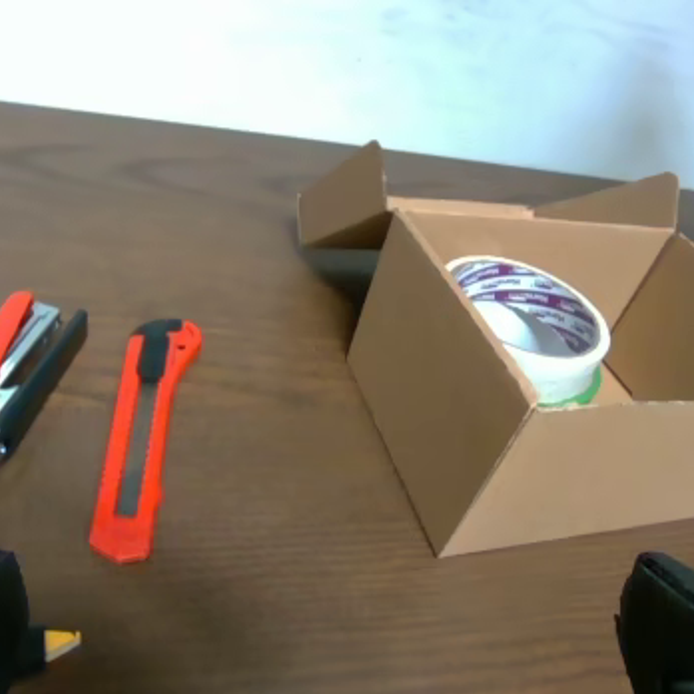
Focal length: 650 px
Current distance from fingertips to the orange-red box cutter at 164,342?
26.2 centimeters
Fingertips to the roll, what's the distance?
25.8 centimeters
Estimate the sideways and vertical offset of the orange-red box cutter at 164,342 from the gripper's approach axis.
left by 8.1 centimeters, then down by 6.9 centimeters
